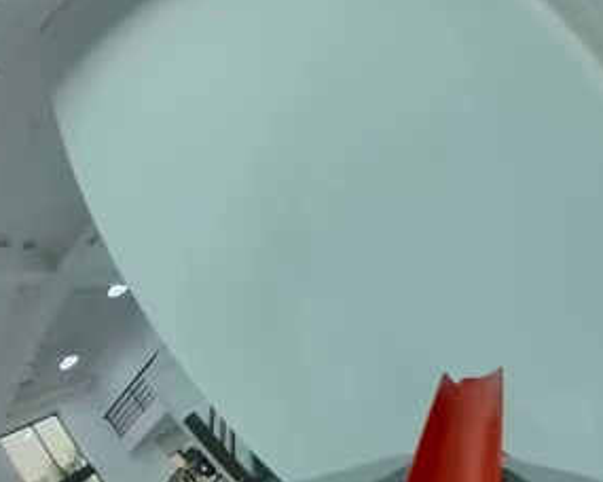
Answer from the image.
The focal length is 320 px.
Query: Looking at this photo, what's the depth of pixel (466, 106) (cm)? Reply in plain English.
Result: The camera sees pixel (466, 106) at a depth of 76.6 cm.
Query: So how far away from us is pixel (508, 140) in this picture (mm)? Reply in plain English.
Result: In this image, the depth of pixel (508, 140) is roughly 715 mm.
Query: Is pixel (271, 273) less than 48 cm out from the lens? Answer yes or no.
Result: No
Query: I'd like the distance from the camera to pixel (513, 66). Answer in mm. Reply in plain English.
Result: From where the picture was taken, pixel (513, 66) is about 749 mm away.
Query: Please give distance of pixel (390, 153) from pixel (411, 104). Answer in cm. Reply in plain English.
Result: From pixel (390, 153) to pixel (411, 104) it is 15.2 cm.
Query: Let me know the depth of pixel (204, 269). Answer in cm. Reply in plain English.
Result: Measured from the camera, pixel (204, 269) is 90.5 cm away.
